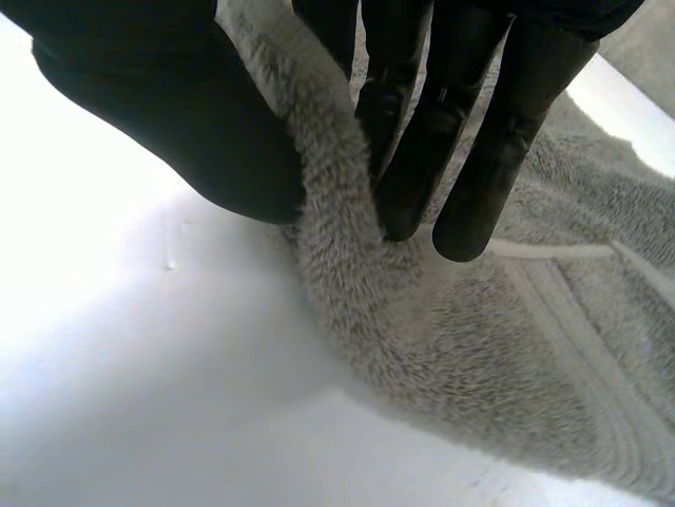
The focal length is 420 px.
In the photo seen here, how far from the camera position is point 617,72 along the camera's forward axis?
53.3 centimetres

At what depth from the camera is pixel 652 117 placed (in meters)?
0.483

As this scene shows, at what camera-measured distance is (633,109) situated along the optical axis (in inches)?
18.80

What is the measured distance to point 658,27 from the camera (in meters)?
0.497

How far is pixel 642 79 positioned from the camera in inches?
20.48

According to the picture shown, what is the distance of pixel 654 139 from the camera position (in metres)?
0.447

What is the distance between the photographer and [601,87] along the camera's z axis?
48.1cm

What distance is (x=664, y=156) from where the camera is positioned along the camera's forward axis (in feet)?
1.414

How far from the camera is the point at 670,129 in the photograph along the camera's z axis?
483 millimetres
